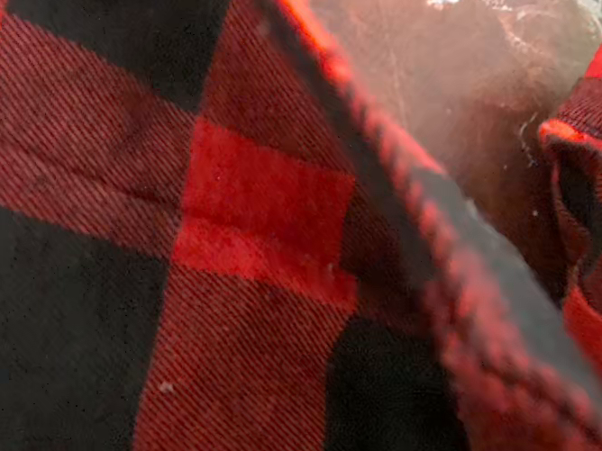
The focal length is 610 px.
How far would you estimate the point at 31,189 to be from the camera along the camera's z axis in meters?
0.092

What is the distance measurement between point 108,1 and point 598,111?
12.4cm

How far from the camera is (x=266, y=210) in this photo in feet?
0.396

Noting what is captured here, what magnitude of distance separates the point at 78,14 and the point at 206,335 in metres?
0.057

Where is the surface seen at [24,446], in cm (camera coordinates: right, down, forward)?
(-4.0, 3.0, 8.1)

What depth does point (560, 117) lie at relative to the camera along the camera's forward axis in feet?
0.577

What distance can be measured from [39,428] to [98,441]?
1.0 centimetres

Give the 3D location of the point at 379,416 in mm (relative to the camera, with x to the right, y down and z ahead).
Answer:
(15, 36, 120)

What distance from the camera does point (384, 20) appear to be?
15.4 centimetres

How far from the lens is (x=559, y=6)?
0.641 ft

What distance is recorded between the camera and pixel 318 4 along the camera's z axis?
0.142m

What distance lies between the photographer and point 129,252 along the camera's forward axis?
10.2cm

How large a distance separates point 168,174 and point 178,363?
3.2 cm

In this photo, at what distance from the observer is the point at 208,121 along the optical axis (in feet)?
0.387

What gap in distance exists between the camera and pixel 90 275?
3.74 inches

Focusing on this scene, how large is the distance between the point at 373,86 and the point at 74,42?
0.070 meters

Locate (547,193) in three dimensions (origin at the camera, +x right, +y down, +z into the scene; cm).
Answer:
(6.5, -0.7, 17.3)
